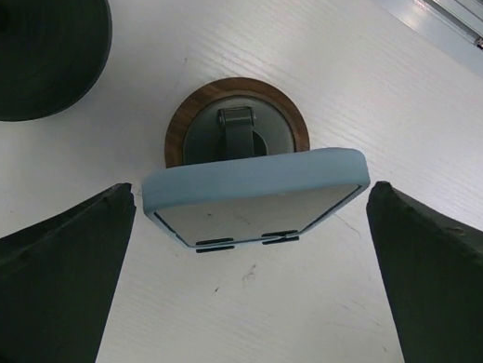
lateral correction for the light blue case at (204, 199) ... left 1.3 centimetres
